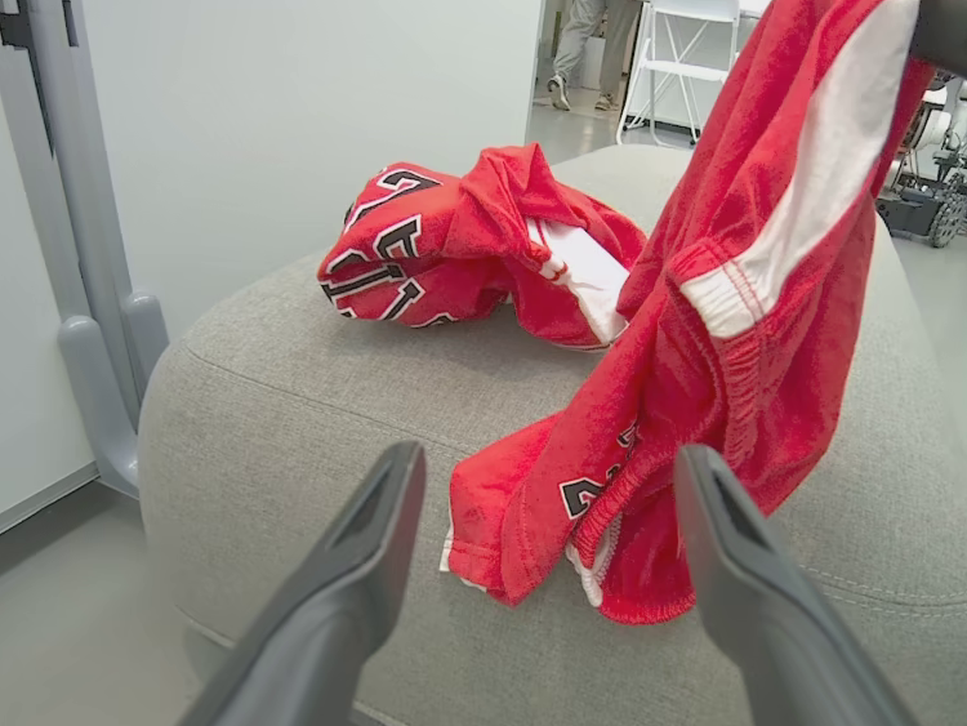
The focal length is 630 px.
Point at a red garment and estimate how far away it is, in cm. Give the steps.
Pixel: (722, 370)
Edge pixels: (572, 560), (910, 61)
Apparent span = sqrt((910 - 572)^2 + (560 - 61)^2) = 603 px
True span: about 21.7 cm
Distance from the camera = focal length * true span / apparent span = 630 * 21.7 / 603 = 22.7 cm
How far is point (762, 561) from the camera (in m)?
0.08
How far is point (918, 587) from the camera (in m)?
0.30
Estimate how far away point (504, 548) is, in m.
0.29
